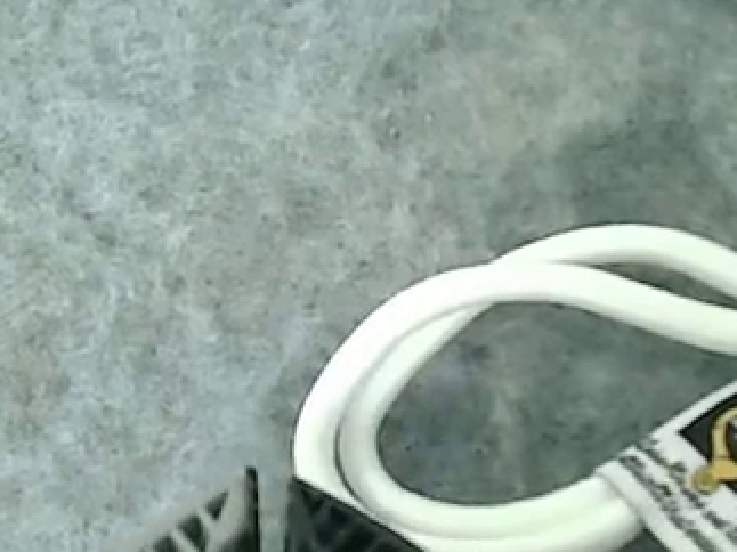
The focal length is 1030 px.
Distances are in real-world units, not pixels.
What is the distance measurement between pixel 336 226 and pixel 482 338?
0.108ft

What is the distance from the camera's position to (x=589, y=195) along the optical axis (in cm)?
17.7

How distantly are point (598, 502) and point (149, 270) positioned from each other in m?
0.087

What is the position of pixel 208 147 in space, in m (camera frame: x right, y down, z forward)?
(-0.029, -0.023, 0.188)

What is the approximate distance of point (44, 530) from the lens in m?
0.167

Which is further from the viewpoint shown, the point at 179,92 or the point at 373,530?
the point at 179,92

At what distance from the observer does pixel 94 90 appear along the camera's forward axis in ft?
0.641

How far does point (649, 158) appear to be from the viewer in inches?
7.03

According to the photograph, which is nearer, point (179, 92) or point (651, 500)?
point (651, 500)

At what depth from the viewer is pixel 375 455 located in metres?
0.153

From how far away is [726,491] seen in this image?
0.138 metres

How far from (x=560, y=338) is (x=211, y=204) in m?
0.066

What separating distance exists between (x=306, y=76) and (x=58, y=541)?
0.092 m

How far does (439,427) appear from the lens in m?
0.165

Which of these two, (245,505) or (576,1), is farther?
(576,1)

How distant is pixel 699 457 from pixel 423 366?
4.7 centimetres

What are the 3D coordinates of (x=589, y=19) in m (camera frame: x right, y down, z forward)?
(0.039, -0.045, 0.189)

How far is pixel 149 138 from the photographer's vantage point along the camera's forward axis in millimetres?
191

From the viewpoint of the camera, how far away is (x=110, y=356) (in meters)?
0.177

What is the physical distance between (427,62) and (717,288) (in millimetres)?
66

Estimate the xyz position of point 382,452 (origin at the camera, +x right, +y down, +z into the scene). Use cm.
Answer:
(0.2, 2.8, 16.3)
